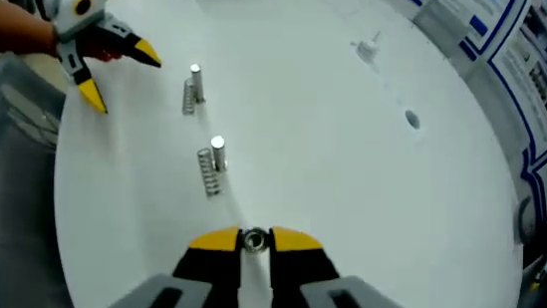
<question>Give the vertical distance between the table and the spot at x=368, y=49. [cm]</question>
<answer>3</answer>
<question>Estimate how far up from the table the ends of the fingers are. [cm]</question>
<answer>9</answer>
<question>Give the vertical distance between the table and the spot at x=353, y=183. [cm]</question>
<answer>0</answer>
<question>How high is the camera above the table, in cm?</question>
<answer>22</answer>
